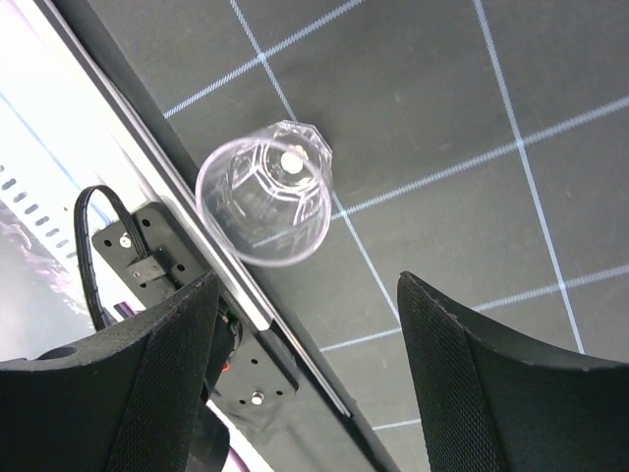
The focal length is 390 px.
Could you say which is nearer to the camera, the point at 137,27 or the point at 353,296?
the point at 137,27

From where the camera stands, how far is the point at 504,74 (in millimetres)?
197

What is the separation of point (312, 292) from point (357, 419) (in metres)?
0.150

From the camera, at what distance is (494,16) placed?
0.186 m

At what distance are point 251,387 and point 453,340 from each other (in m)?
0.277

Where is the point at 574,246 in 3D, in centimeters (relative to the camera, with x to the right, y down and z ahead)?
(16.0, 0.5, 23.5)

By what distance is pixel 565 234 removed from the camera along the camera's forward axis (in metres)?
0.232

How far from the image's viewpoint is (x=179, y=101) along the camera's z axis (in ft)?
0.768

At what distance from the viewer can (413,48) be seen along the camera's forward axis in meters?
0.199

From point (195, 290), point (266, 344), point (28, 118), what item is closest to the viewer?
point (195, 290)

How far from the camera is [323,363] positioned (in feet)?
1.063

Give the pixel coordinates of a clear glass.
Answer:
[266,192]

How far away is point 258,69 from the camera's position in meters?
0.217

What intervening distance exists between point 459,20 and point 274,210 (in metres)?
0.142

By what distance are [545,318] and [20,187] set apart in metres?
0.386

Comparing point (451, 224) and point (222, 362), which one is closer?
point (451, 224)

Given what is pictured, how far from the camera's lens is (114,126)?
24.4 cm

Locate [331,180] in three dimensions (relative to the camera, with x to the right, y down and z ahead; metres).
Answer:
(0.010, -0.036, 0.241)
